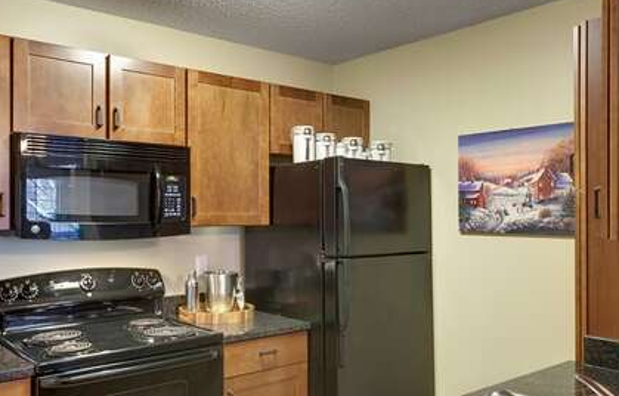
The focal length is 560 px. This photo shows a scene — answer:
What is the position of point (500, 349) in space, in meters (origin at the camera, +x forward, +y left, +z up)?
(2.98, -1.01, -0.80)

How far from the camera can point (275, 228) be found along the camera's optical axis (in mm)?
3102

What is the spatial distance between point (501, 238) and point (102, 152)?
2043 millimetres

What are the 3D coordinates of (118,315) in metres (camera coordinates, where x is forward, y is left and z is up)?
(2.83, 0.97, -0.60)

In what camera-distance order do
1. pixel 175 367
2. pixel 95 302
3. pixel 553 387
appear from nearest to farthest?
pixel 553 387
pixel 175 367
pixel 95 302

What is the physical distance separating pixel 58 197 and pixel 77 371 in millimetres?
740

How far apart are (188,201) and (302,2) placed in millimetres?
1121

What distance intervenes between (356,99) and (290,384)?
183 cm

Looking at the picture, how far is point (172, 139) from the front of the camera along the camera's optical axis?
2.75 m

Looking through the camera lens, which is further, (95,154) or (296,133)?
(296,133)

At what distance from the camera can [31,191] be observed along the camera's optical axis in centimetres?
229

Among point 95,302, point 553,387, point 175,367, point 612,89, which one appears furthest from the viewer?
point 95,302

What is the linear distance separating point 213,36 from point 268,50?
1.40 ft

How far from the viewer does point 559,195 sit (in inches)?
106

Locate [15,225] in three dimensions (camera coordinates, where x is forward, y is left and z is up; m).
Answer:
(2.29, 1.22, -0.11)

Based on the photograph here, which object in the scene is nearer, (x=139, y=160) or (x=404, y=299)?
(x=139, y=160)

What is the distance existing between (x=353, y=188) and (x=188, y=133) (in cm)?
88

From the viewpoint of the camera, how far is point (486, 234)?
3024mm

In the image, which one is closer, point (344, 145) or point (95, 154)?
point (95, 154)

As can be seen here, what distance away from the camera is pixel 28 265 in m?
2.63

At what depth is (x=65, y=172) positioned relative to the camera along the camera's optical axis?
238 cm

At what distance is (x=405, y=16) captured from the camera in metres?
2.92

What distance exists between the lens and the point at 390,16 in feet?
9.58
